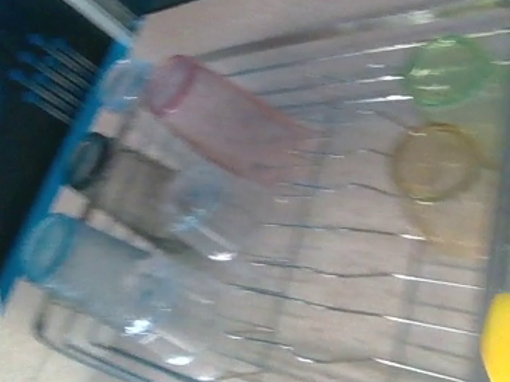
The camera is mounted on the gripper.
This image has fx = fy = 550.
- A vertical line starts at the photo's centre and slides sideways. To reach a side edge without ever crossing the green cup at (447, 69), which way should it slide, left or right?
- Left.
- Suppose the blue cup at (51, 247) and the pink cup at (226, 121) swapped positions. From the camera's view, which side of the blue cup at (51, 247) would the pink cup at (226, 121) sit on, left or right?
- Left.
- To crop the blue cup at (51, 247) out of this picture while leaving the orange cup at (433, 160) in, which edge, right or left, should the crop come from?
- Left.
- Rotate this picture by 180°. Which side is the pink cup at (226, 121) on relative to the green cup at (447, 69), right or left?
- Right.
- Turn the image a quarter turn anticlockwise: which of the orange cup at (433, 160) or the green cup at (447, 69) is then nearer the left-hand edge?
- The green cup.
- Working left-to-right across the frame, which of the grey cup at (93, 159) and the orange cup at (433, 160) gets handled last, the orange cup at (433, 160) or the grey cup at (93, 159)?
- The orange cup.
